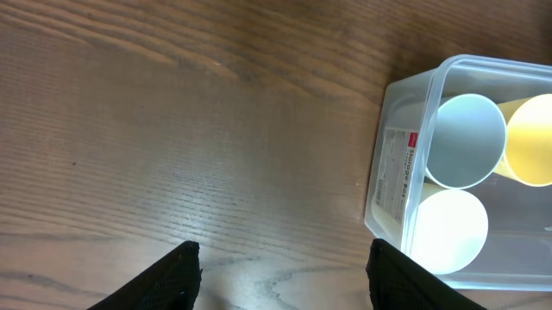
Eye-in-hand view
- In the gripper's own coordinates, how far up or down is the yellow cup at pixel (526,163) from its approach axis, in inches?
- Down by 1.6 in.
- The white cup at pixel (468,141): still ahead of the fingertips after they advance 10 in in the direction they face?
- No.
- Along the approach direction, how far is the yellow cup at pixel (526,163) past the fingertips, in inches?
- ~5.6 in.
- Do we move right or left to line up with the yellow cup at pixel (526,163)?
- Right.
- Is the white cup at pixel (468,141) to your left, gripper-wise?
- No.
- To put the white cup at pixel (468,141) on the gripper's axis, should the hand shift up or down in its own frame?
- Down.
